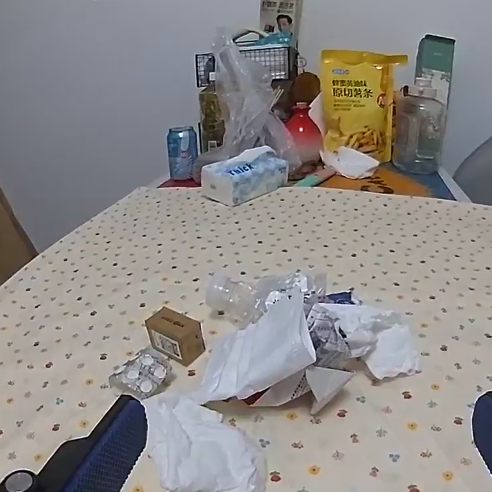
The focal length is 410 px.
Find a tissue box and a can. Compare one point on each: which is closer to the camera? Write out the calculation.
Tissue box: at (236, 181), depth ≈ 65.5 cm
Can: at (181, 139), depth ≈ 78.7 cm
Compare the depths: 65.5 < 78.7
Closer: tissue box
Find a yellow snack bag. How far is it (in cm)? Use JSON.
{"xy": [357, 80], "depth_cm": 86.8}
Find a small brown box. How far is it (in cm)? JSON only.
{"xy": [174, 332], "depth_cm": 32.4}
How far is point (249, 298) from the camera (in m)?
0.365
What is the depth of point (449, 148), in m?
1.101
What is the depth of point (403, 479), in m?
0.240
